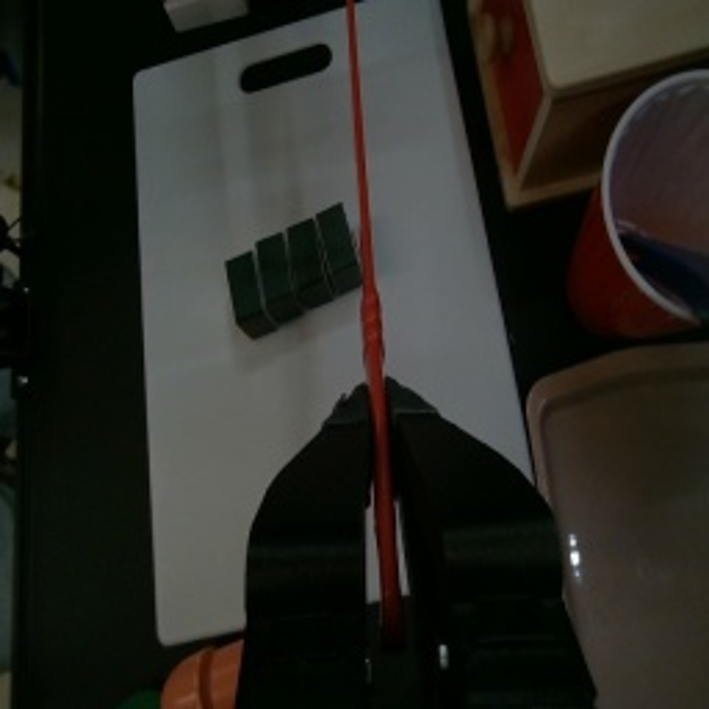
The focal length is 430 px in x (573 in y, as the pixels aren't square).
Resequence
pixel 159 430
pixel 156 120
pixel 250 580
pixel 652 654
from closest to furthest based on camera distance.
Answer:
pixel 250 580 → pixel 652 654 → pixel 159 430 → pixel 156 120

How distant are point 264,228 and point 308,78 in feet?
0.346

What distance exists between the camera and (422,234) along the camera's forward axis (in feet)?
1.077

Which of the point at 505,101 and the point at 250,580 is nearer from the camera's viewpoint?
the point at 250,580

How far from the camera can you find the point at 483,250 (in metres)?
0.323

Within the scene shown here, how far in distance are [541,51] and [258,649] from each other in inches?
9.23

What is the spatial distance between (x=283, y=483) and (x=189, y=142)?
13.27 inches

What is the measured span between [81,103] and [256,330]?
0.242 metres

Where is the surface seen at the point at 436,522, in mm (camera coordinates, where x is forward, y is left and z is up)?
(77, -14, -22)

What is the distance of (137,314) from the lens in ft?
1.108

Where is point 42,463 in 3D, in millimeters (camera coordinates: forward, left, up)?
(322, 237, -61)

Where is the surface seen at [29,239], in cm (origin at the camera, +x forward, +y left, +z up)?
(35.8, 27.4, 7.3)

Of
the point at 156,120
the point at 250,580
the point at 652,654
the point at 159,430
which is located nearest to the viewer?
the point at 250,580

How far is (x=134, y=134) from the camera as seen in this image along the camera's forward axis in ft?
1.212

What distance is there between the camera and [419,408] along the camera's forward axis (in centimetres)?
11.6

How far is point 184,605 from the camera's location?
0.961ft

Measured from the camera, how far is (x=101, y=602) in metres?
0.299

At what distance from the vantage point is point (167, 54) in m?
0.383

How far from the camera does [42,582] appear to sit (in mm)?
306

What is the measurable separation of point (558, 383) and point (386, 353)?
0.117 metres

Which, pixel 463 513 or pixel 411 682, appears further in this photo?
pixel 411 682

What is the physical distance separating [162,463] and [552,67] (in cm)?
30.6

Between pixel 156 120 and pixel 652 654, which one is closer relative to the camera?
pixel 652 654
